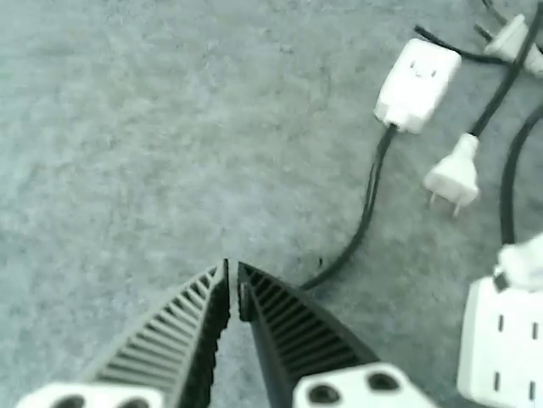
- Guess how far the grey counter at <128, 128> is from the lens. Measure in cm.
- 23.0 cm.
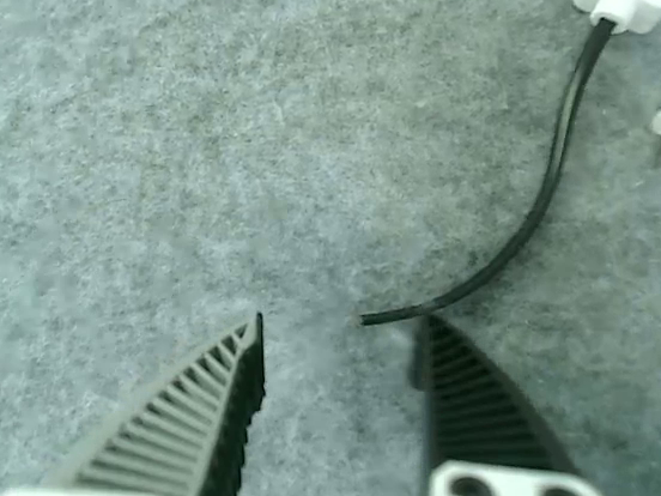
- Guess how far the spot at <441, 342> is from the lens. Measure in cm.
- 12.0 cm.
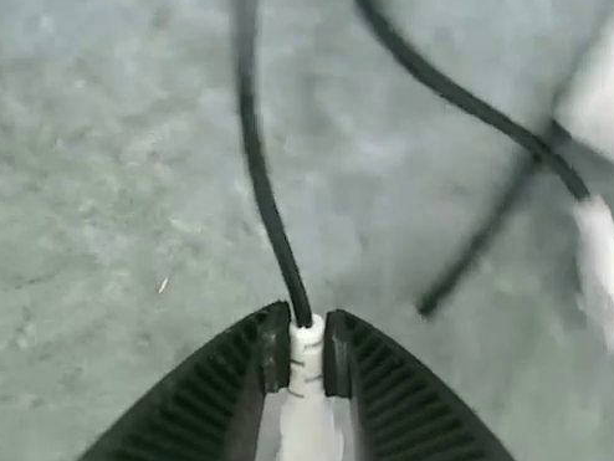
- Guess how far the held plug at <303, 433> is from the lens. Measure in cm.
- 13.2 cm.
